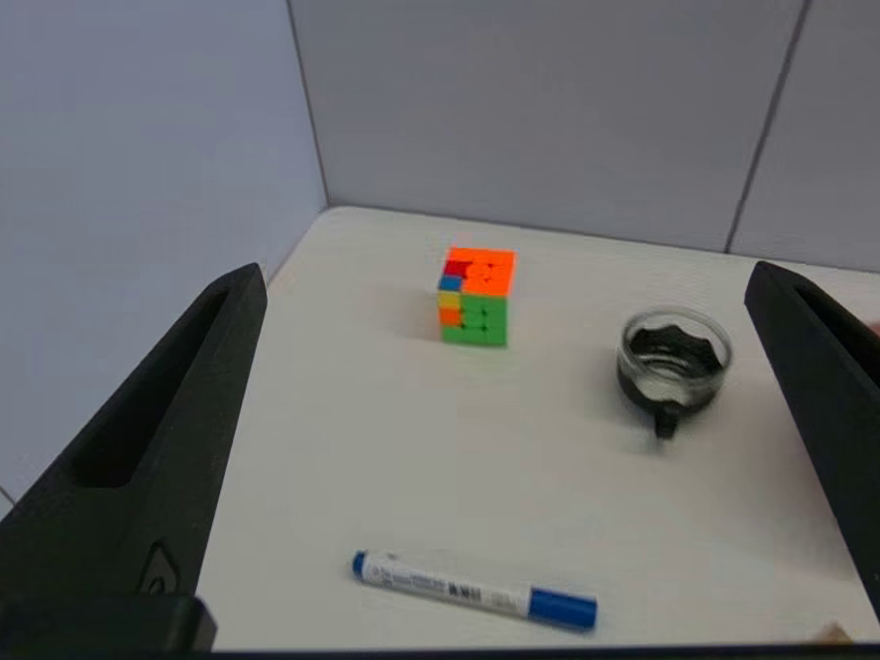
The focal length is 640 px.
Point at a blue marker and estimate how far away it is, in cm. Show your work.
Pixel: (524, 602)
Edges: (353, 563), (595, 617)
Size in the image = sqrt((595 - 353)^2 + (617 - 563)^2) = 248 px
Physical size ≈ 14.3 cm
Depth = focal length * physical size / size in the image = 640 * 14.3 / 248 = 36.9 cm
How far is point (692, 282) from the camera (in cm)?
58.0
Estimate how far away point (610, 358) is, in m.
0.516
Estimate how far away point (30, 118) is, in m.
0.335
